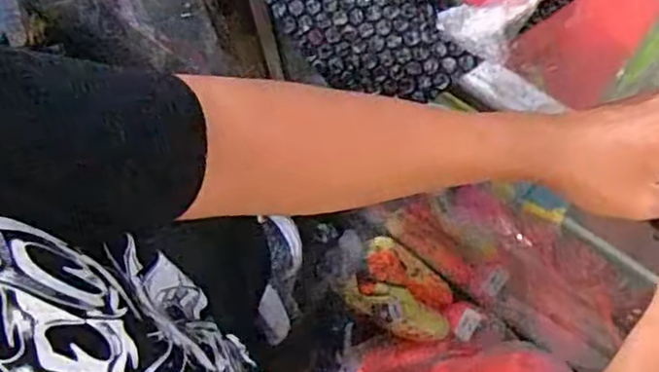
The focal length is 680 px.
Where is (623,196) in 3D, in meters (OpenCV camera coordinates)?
(0.192, 0.007, 0.443)

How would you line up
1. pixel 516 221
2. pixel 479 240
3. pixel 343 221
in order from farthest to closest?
pixel 343 221, pixel 479 240, pixel 516 221

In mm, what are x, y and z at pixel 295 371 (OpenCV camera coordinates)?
(-66, 364, 1330)

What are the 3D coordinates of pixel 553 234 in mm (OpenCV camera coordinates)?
(380, 82, 1148)

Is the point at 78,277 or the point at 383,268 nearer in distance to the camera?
the point at 78,277

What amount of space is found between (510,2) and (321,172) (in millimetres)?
170

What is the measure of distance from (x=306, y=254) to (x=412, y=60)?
837mm

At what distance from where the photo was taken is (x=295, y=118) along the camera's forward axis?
0.44 meters

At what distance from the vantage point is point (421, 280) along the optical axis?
1250 mm

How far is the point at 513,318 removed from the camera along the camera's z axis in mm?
1233

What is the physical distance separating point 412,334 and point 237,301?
369 millimetres

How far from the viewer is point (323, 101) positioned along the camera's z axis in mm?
442

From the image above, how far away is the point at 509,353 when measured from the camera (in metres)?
1.22

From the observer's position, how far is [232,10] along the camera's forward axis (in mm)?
658

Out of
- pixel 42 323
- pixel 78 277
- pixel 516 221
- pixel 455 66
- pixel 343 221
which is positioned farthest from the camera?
pixel 343 221

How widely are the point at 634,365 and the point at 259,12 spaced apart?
0.36 m

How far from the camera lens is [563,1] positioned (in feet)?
1.71

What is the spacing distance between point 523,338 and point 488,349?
0.216 ft

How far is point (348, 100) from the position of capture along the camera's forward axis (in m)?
0.45

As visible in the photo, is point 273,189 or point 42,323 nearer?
point 42,323

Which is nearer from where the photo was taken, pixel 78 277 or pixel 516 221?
pixel 78 277

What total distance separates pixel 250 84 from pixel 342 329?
3.007 feet

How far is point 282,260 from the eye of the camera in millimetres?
1277
